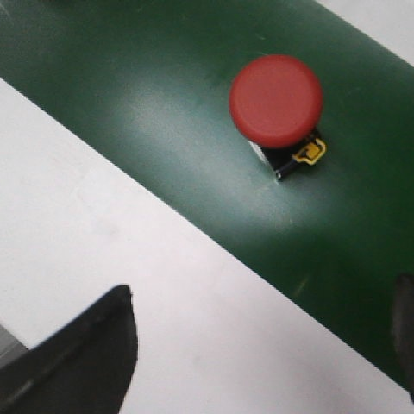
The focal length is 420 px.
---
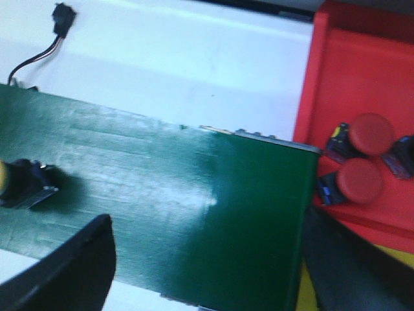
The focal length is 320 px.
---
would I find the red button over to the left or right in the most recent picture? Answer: right
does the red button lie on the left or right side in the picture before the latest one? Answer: right
